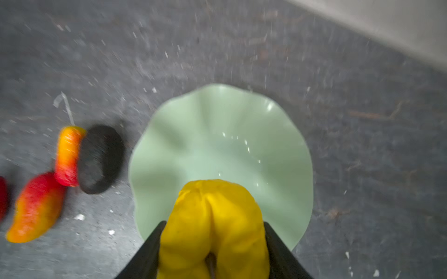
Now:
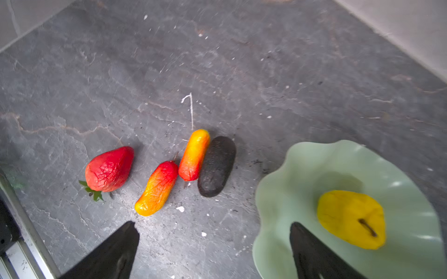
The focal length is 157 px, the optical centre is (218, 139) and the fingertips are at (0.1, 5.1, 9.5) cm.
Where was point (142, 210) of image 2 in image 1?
[17, 237]
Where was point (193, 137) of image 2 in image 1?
[61, 138]
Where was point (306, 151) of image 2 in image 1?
[176, 109]
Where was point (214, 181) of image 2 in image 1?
[91, 175]
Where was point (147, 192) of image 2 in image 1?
[18, 215]
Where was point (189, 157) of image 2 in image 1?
[61, 161]
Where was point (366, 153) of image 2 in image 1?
[230, 91]
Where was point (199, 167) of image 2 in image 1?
[76, 167]
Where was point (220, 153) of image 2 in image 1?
[89, 143]
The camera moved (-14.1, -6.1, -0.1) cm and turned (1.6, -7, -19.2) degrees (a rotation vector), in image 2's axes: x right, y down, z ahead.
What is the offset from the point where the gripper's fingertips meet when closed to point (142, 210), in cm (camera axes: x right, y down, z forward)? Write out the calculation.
In image 1: (17, 237)
Lens distortion: small
With the camera's turn undone = (17, 237) rotated by (-1.6, 7, 19.2) degrees = (41, 169)
Parallax in x = 41 - 142 = -101 px
Pixels from centre = 41 - 218 = -177 px
Depth = (focal length × move right - pixels from centre × move ahead) / parallax = (157 × (-14.1) - (-177) × (-0.1)) / (-101) = (-2213.7 - 17.7) / (-101) = -2231.4 / (-101) = 22.1 cm
Right of the camera ≈ -10.7 cm
Down from the camera ≈ 9.3 cm
Offset = (right, down, depth) - fingertips = (-10.7, 9.3, 22.1) - (0.1, 5.1, 9.5) = (-10.8, 4.2, 12.6) cm
Would closing now pinch that exact spot? no
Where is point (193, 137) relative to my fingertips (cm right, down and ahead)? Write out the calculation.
In image 1: (61, 138)
Lens distortion: small
With the camera's turn undone = (61, 138) rotated by (-1.6, 7, 19.2) degrees = (103, 99)
Parallax in x = 103 - 193 = -90 px
Pixels from centre = 103 - 218 = -115 px
Depth = (focal length × move right - pixels from centre × move ahead) / parallax = (157 × (-14.1) - (-115) × (-0.1)) / (-90) = (-2213.7 - 11.5) / (-90) = -2225.2 / (-90) = 24.7 cm
Right of the camera = (x - centre x) × depth / focal length = (193 - 218) × 24.7 / 157 = -3.9 cm
Down from the camera = (y - centre y) × depth / focal length = (137 - 139) × 24.7 / 157 = -0.3 cm
Offset = (right, down, depth) - fingertips = (-3.9, -0.3, 24.7) - (0.1, 5.1, 9.5) = (-4.0, -5.4, 15.2) cm
Would closing now pinch that exact spot? no
